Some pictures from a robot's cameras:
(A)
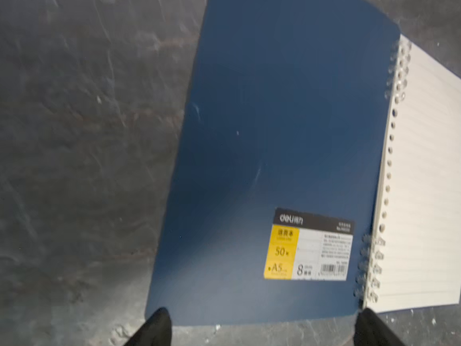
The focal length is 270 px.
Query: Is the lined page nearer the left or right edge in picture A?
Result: Right
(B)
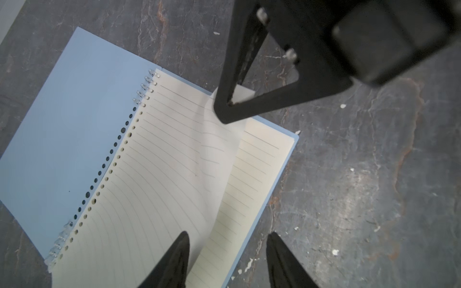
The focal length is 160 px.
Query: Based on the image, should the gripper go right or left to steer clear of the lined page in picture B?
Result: Right
